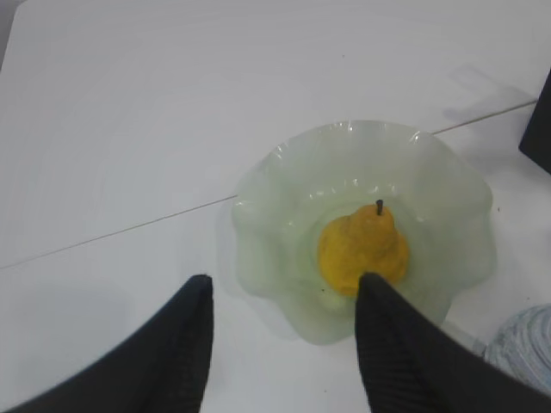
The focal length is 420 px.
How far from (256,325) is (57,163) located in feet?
1.175

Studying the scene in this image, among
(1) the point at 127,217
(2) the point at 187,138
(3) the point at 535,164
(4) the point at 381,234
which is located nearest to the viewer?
(4) the point at 381,234

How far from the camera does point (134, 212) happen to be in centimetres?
48.4

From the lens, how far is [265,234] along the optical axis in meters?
0.399

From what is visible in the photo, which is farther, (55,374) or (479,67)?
(479,67)

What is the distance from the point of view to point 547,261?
36.4 centimetres

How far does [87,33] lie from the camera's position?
74.0 cm

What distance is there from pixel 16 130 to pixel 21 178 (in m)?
0.105

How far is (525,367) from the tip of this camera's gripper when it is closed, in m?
0.158

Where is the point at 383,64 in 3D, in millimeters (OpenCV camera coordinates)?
(139, -165, 549)

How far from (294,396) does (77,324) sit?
0.734ft

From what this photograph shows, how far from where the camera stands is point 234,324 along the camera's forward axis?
38.3 centimetres

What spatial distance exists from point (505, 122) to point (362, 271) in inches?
10.23

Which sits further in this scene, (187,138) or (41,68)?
(41,68)

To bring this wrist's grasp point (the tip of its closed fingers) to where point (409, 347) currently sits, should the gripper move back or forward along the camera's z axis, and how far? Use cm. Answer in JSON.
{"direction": "back", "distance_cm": 4.0}

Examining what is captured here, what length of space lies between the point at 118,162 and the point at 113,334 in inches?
8.85

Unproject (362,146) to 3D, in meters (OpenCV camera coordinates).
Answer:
(0.088, -0.046, 0.425)

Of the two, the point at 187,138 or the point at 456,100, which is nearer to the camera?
the point at 456,100

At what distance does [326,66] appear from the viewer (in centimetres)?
56.9

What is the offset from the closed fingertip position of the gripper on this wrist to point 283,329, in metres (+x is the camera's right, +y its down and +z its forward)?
(0.005, 0.088, 0.252)

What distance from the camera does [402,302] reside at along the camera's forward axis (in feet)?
0.326

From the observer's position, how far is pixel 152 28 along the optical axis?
709 millimetres

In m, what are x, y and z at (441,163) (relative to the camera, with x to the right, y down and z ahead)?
(0.150, -0.026, 0.385)

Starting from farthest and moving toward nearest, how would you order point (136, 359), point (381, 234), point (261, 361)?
point (261, 361), point (381, 234), point (136, 359)

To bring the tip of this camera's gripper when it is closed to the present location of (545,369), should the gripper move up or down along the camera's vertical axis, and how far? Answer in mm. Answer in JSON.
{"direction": "down", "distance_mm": 50}

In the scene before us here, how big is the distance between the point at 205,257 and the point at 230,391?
13.1 centimetres

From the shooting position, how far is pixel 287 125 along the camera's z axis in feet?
1.705
